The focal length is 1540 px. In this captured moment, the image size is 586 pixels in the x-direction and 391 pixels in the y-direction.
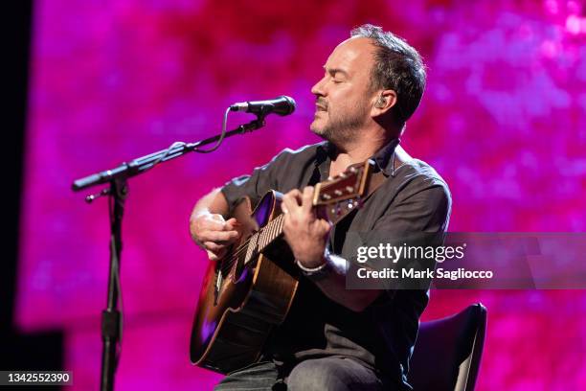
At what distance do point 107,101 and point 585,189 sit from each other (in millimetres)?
2631

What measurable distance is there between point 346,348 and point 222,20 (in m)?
3.55

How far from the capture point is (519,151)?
8.21 meters

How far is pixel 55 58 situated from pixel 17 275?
3.91 feet

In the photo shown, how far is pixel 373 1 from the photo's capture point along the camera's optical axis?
8.29 m

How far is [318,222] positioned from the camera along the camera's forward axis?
4449 mm

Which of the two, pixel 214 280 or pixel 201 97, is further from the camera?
pixel 201 97

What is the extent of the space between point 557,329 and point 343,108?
285 cm

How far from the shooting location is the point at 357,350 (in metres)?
5.12

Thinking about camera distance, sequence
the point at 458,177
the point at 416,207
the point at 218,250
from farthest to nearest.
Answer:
the point at 458,177 > the point at 218,250 > the point at 416,207

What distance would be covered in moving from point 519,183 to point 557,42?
0.78 meters

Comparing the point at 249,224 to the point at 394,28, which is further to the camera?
the point at 394,28

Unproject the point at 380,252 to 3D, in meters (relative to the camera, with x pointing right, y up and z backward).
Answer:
(0.28, -0.18, -4.91)

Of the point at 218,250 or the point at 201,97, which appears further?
the point at 201,97

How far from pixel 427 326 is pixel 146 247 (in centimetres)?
285

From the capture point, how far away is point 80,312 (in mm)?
8195

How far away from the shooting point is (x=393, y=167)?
5.56m

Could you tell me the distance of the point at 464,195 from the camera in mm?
8164

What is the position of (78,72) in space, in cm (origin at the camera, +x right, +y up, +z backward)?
(-116, 67, -833)

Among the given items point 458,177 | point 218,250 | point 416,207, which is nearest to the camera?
point 416,207

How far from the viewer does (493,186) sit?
820 cm

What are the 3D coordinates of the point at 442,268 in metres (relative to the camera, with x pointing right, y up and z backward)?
(0.57, -0.28, -5.88)

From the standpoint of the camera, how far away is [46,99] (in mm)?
8297
